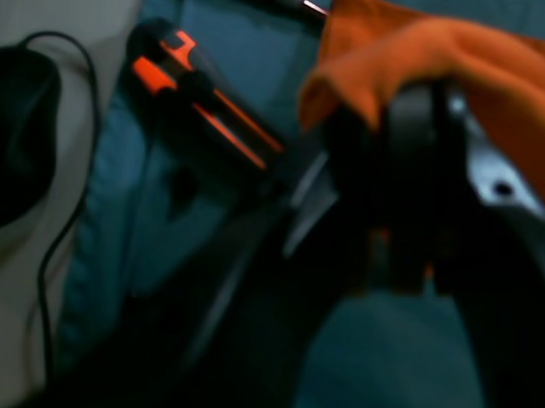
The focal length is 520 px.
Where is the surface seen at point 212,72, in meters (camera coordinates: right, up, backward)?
(-0.034, 0.079, -0.323)

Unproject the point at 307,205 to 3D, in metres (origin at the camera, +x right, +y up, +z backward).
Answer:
(0.006, 0.000, -0.087)

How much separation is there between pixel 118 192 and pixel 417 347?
18.6 centimetres

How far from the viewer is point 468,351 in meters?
0.27

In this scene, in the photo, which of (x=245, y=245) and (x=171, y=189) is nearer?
(x=245, y=245)

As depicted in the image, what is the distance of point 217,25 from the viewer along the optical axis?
0.35 m

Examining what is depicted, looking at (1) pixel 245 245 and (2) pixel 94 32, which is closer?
(1) pixel 245 245

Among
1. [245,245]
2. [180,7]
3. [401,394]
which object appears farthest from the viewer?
[180,7]

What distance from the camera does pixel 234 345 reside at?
2.72 inches

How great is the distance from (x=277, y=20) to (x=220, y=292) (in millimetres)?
310

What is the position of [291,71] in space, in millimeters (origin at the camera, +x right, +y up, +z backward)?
(13, 86, -337)

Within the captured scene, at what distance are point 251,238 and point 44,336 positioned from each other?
263 mm

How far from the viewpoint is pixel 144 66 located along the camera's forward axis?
32.6cm

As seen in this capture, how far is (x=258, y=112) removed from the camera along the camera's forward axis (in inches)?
12.63

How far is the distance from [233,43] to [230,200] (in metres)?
0.11

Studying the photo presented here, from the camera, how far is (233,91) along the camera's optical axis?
0.32m

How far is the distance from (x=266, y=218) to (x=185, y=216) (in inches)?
9.25

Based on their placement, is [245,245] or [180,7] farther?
[180,7]

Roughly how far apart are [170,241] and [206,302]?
24.5 centimetres

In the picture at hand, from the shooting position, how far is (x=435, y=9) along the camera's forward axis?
0.34 meters

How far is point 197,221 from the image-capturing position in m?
0.31

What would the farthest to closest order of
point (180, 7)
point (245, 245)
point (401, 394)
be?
point (180, 7), point (401, 394), point (245, 245)

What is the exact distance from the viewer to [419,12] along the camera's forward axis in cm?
33.0
